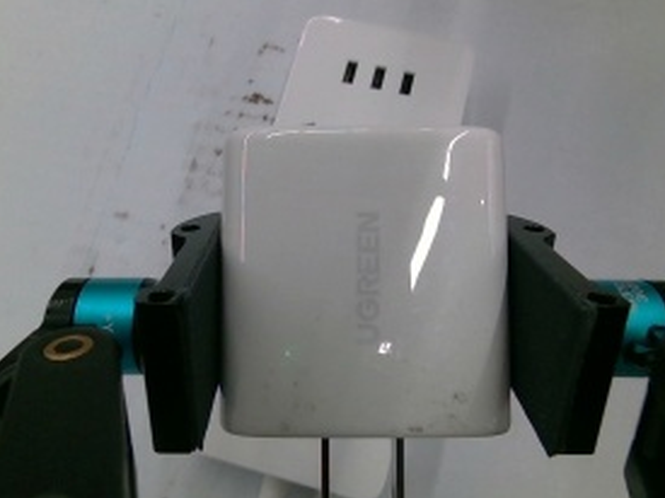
the white power strip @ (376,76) is the destination; in depth from the camera, the white charger block @ (363,242) goes farther
The white charger block @ (363,242) is the target; the vertical direction the white power strip needs to travel in the image is down.
